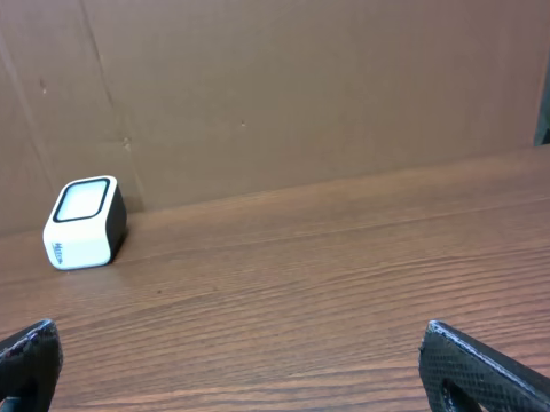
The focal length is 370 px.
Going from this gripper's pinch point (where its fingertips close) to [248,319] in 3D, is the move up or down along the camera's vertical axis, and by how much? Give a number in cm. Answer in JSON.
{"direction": "down", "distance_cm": 7.8}

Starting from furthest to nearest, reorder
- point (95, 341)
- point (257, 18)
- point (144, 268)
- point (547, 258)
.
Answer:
point (257, 18) > point (144, 268) > point (547, 258) > point (95, 341)

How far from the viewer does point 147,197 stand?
62.7 centimetres

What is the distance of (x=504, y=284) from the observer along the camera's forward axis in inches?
14.58

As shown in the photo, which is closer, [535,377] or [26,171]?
[535,377]

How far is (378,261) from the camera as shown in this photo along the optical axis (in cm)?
42.4

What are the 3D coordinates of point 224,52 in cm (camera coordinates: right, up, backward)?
(-7.6, 22.8, -54.3)

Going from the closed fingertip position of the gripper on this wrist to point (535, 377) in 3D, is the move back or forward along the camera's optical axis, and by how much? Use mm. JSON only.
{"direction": "back", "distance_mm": 25}

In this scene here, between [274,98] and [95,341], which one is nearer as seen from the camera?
[95,341]

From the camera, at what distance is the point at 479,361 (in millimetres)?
76

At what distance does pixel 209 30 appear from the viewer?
528 mm

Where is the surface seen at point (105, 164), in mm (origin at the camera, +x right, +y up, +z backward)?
(-284, 70, -598)

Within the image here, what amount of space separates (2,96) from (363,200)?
58.0 centimetres

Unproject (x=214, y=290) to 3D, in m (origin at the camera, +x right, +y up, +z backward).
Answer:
(-0.068, -0.094, -0.413)

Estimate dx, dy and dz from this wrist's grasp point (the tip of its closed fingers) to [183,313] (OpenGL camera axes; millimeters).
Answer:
(-87, -79, -290)

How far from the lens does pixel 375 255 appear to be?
0.436 m

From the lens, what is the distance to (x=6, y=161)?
0.582 m

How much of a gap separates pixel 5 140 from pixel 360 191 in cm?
58.1

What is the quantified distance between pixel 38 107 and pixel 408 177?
59.7 cm

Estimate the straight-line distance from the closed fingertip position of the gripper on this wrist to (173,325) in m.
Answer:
0.302

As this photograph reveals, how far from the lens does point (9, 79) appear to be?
531mm

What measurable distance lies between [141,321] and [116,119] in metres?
0.342

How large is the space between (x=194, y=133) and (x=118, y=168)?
0.474 ft

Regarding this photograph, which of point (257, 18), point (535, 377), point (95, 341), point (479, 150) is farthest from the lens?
point (479, 150)

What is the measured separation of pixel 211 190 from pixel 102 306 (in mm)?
278

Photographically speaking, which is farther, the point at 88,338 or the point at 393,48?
the point at 393,48

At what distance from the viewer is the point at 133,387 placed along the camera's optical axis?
30.6 centimetres
